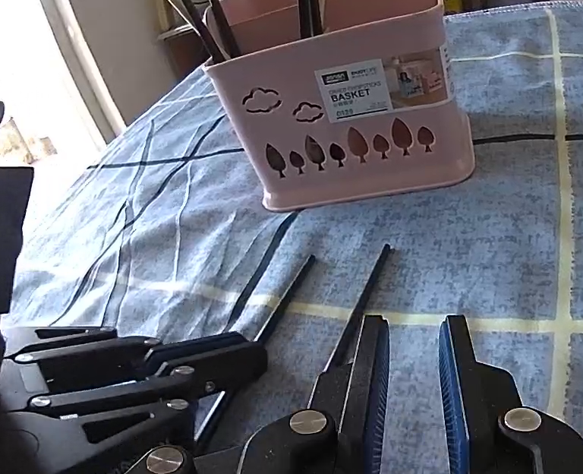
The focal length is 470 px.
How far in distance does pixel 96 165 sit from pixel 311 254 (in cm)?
38.1

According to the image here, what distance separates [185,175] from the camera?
41.1 centimetres

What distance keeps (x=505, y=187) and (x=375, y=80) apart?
95 mm

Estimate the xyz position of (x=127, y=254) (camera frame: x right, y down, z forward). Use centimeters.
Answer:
(-12.7, 1.4, 34.2)

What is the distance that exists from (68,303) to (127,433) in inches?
9.29

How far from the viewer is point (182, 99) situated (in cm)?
61.3

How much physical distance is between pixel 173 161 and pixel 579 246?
37.1 centimetres

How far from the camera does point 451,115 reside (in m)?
0.25

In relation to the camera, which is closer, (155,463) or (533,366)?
(155,463)

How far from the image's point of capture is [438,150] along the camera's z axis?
0.26 metres

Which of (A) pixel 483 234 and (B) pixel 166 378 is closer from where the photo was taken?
(B) pixel 166 378

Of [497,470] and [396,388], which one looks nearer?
[497,470]

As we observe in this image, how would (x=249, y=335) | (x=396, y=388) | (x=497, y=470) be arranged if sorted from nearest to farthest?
(x=497, y=470) < (x=396, y=388) < (x=249, y=335)

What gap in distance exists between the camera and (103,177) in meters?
0.50

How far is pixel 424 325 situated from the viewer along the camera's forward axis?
0.20 m

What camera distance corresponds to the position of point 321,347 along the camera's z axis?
0.21 metres

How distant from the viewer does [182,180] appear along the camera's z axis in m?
0.41

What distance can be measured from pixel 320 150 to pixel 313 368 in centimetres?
13.8

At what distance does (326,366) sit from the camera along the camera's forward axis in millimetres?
204

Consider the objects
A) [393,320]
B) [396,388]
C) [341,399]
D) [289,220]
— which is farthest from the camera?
[289,220]

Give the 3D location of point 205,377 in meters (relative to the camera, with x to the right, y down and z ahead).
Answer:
(-0.038, 0.057, 0.186)

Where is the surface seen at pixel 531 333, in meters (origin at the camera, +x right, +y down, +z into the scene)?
(0.097, 0.041, 0.171)

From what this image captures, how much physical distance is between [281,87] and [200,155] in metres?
0.19
